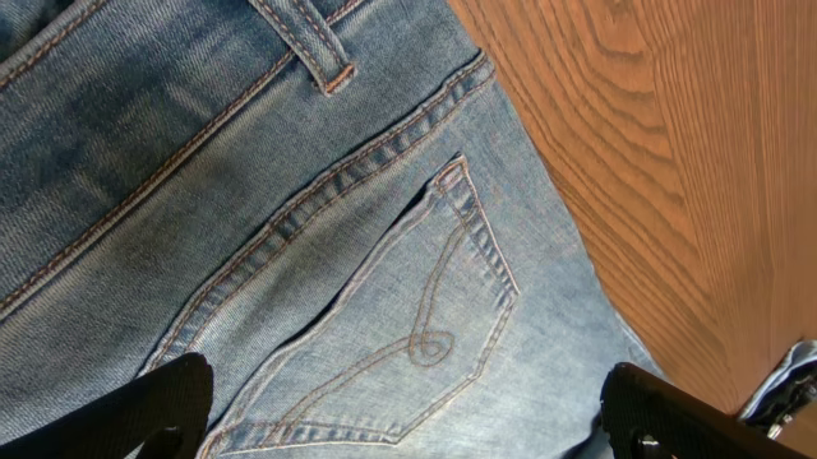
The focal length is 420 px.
- If the camera pans right, does the denim at (x=285, y=214) leave the frame later or earlier than whatever is at the centre right now?
- earlier
- Using top-left origin pixel coordinates, which of the back pocket at (x=392, y=352) or the denim at (x=285, y=214) has the maximum vertical coordinate?
- the back pocket
